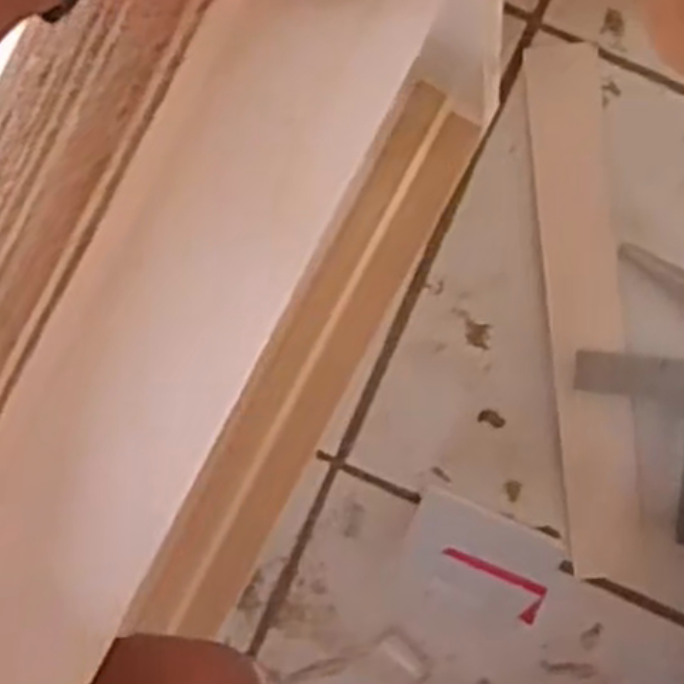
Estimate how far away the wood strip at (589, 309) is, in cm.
66.7
